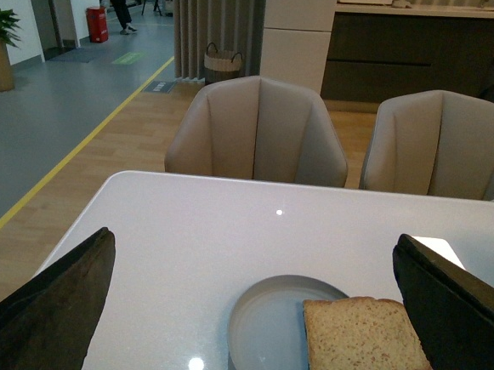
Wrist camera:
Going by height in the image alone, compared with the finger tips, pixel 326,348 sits lower.
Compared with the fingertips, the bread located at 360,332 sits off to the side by 17.0 cm right.
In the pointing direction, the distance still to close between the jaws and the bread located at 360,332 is 19.2 cm.
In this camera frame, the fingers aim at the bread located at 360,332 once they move down.
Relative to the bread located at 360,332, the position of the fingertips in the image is higher.
